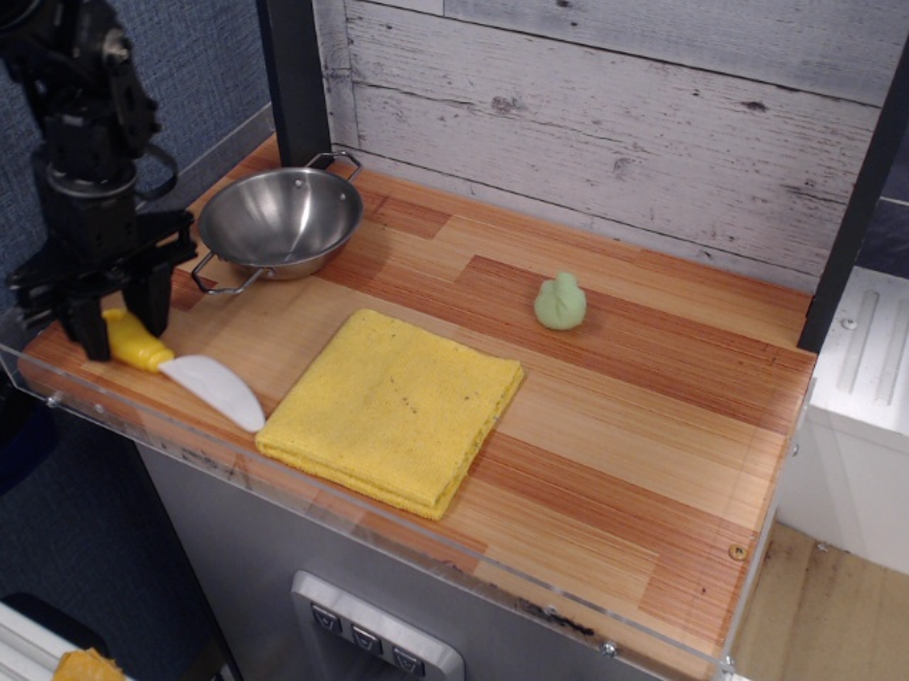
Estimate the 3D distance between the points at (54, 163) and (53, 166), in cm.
1.2
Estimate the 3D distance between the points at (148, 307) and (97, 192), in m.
0.093
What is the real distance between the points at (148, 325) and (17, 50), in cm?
19.4
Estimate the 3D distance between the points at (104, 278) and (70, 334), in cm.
4.3
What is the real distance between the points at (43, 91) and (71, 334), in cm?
13.5
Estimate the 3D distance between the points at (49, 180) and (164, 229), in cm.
6.6
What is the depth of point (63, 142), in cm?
39.3
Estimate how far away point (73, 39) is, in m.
0.337
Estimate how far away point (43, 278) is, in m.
0.420
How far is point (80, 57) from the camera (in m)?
0.341
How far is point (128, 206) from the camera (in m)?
0.428
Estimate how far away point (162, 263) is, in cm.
46.4
